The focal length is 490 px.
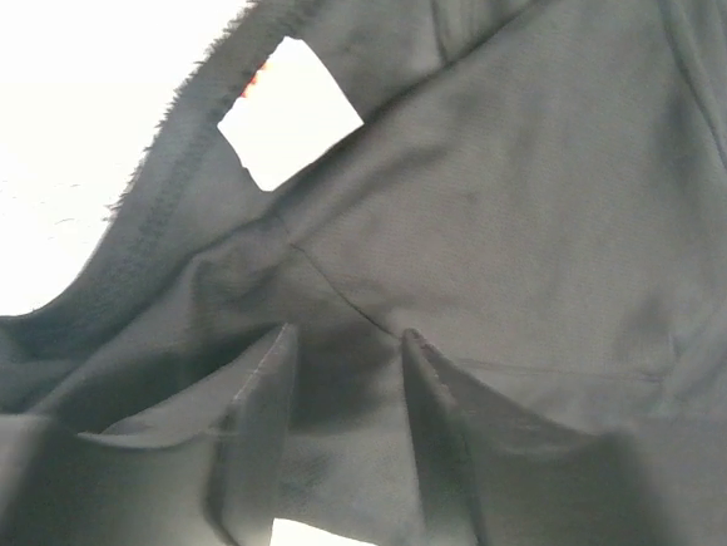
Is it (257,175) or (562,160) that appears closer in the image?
(257,175)

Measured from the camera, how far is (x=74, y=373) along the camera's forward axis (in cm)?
13.2

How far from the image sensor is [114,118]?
12.0 cm

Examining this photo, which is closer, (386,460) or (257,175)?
(257,175)

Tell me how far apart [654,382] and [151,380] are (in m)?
0.203

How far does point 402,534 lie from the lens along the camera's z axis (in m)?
0.183

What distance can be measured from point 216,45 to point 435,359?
95 millimetres

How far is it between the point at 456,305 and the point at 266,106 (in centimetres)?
8.8

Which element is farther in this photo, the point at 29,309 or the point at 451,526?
the point at 29,309

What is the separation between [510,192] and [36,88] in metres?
0.137

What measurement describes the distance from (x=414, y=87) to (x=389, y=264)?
53 millimetres

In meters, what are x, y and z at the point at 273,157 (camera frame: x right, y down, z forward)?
(-0.025, -0.032, 0.137)

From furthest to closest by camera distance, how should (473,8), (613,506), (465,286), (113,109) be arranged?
(465,286) → (473,8) → (113,109) → (613,506)

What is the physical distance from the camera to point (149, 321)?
13.6cm

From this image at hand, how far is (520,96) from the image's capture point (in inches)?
6.21

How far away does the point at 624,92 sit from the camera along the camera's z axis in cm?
17.2

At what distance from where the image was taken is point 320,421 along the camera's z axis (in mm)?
163

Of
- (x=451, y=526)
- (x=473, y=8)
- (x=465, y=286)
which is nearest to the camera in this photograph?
(x=451, y=526)

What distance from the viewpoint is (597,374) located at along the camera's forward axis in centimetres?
20.2

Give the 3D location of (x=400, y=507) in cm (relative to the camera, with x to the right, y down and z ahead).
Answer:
(1.4, 8.6, 17.9)

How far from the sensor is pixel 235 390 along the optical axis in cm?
9.2

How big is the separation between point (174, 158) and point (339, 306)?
0.064 m

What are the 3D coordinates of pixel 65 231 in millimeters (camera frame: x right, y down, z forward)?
(-76, -11, 122)
